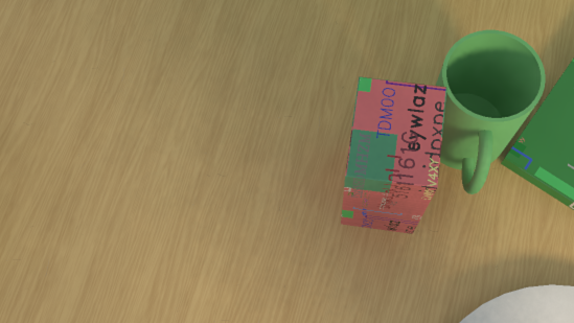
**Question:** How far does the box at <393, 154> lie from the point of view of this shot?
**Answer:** 44.5 centimetres

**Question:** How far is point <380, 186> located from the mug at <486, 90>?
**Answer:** 18.4 centimetres

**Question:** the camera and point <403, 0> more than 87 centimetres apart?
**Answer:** no

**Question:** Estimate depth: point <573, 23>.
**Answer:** 61.6 centimetres

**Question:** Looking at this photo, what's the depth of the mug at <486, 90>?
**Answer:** 57.8 centimetres

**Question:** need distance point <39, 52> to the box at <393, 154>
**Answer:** 36.9 centimetres

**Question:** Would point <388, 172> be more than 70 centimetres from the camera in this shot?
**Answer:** no

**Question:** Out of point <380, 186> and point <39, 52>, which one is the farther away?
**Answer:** point <39, 52>

